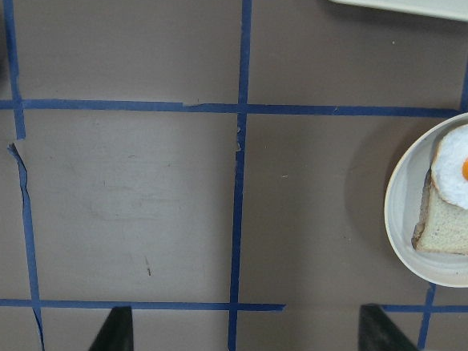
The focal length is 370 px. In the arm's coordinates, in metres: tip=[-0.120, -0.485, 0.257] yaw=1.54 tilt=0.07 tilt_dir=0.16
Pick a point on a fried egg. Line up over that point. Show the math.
Fried egg: pixel (449, 168)
Spot straight below the gripper: (222, 189)
Error right in the picture ≈ 0.237 m
Error up in the picture ≈ 0.023 m
Picture right, in the arm's axes = (cos(yaw), sin(yaw)) = (cos(1.54), sin(1.54)) = (0.031, 1.000)
Picture up, in the arm's axes = (-sin(yaw), cos(yaw)) = (-1.000, 0.031)
Move = error right × picture right + error up × picture up = 0.237 × (0.031, 1.000) + 0.023 × (-1.000, 0.031) = (-0.016, 0.238) m
New position = tip + move = (-0.120, -0.485) + (-0.016, 0.238) = (-0.136, -0.247) m
Length of the move = √((-0.016)² + 0.238²) = 0.239 m
Already lined up (within 0.02 m)? 0.239 ≥ 0.02, so no
